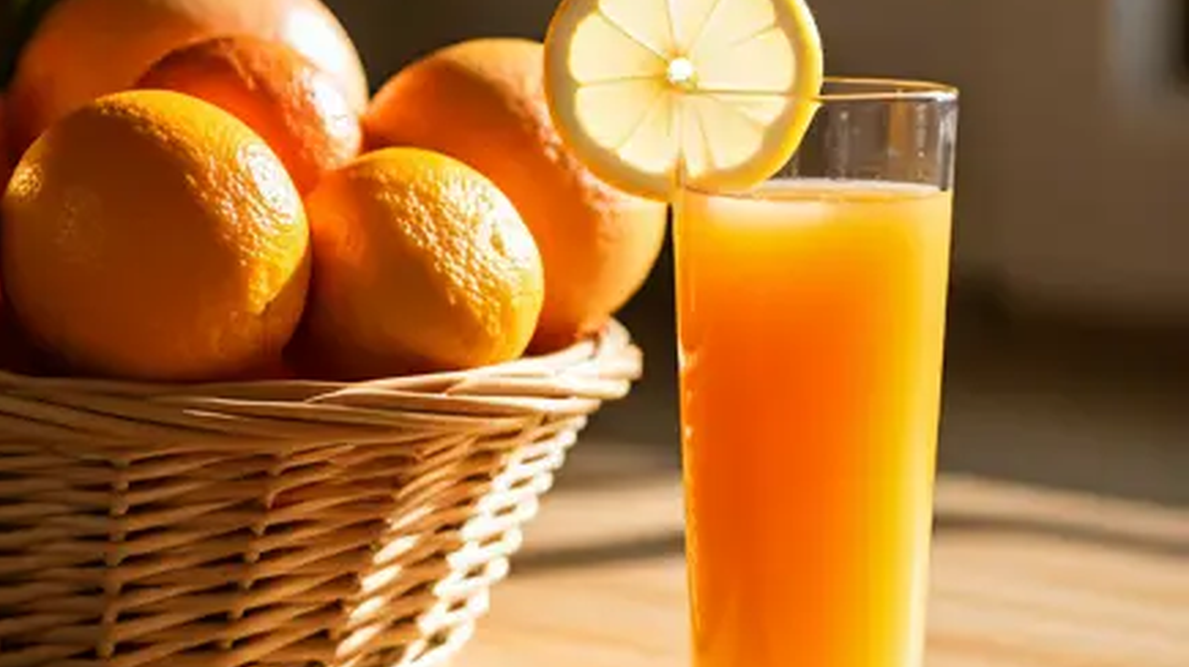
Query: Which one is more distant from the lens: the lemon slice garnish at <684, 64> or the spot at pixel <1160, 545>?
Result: the spot at pixel <1160, 545>
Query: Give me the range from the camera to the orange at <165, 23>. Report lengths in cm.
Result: about 98 centimetres
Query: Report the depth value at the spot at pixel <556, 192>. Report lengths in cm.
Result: about 95 centimetres
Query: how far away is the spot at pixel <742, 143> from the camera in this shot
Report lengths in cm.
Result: about 86 centimetres
